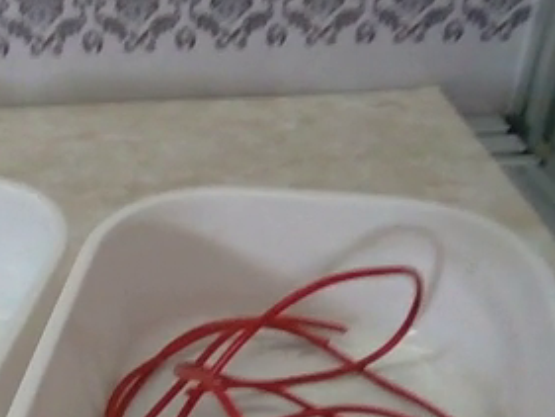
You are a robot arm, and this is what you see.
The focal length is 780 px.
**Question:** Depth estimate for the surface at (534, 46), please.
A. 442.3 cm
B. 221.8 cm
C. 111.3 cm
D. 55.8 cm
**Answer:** D

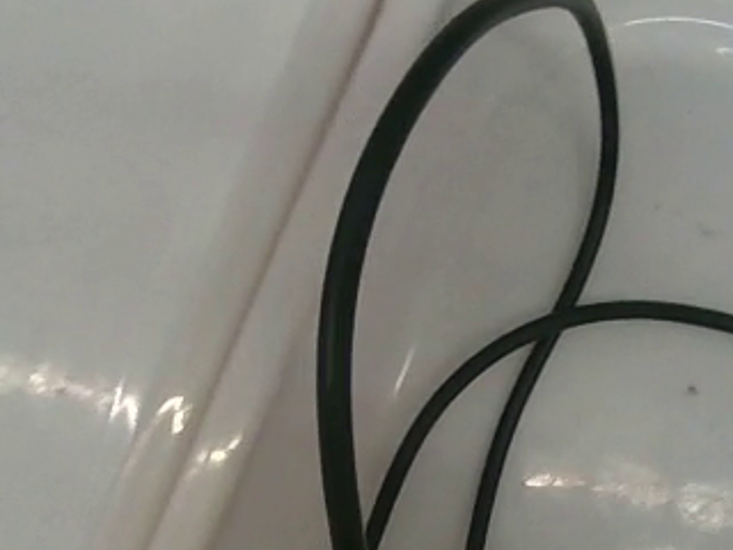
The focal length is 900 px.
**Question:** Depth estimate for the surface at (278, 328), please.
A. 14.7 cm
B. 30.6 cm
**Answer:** A

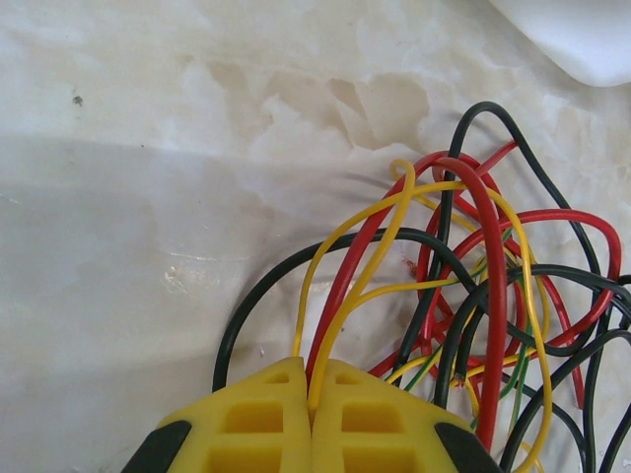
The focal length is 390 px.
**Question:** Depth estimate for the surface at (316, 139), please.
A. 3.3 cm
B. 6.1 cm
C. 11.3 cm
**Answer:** C

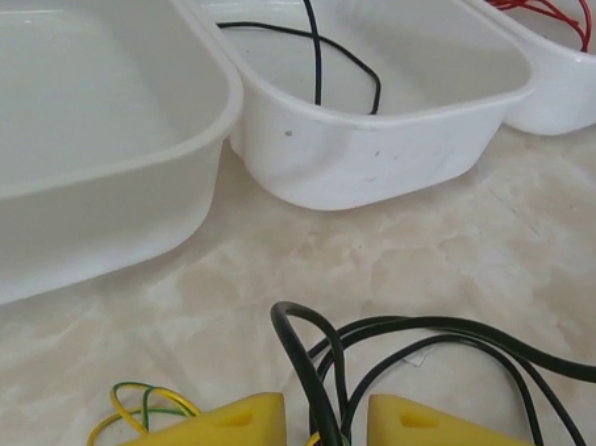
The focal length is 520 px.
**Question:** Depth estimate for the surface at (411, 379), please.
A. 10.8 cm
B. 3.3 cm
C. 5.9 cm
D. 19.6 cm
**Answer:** D

